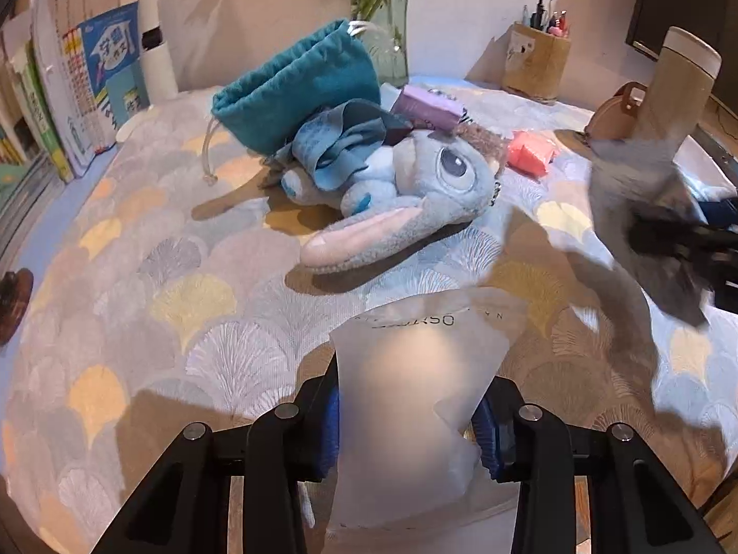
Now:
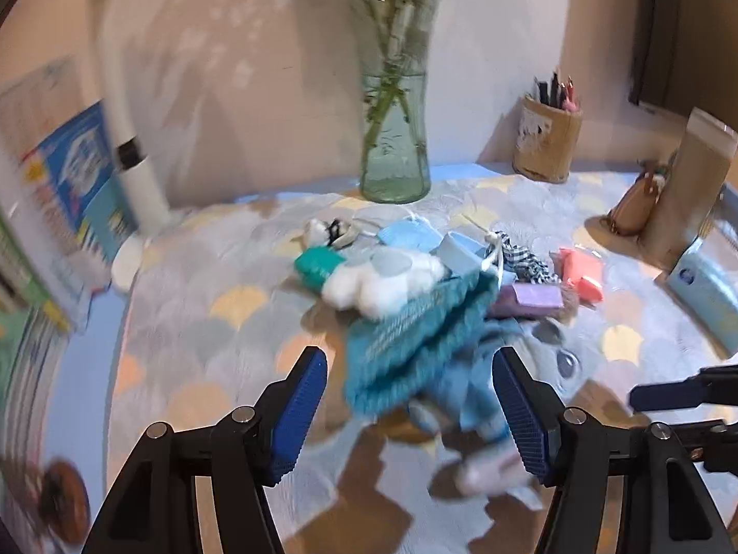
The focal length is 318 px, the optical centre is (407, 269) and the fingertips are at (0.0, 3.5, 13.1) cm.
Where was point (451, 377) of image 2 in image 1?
[320, 137]
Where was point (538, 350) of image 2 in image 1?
[422, 142]
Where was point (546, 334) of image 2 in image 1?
[440, 137]
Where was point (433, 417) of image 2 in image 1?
[299, 180]
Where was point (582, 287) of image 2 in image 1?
[524, 155]
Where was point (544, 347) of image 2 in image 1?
[430, 141]
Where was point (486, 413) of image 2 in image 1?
[346, 178]
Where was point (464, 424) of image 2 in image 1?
[322, 185]
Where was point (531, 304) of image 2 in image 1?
[421, 100]
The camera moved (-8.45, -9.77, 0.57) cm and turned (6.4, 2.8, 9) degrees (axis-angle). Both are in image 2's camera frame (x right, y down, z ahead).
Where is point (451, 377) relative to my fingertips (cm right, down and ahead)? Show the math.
Same point in image 1: (320, 137)
Lens distortion: too large to triangulate
Estimated depth ~ 15.2 cm
Right of the camera ~ 2.2 cm
Down from the camera ~ 5.4 cm
From the fingertips = (right, down, depth) - fingertips = (2.2, 5.4, 15.2) - (0.0, 3.5, 13.1) = (2.2, 1.9, 2.1) cm
Would closing now pinch that exact spot? no
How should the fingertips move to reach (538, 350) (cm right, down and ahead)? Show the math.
Same point in image 1: (422, 142)
Lens distortion: too large to triangulate
Estimated depth ~ 16.9 cm
Right of the camera ~ 7.6 cm
Down from the camera ~ 4.7 cm
From the fingertips = (right, down, depth) - fingertips = (7.6, 4.7, 16.9) - (0.0, 3.5, 13.1) = (7.6, 1.2, 3.8) cm
Would closing now pinch that exact spot? no
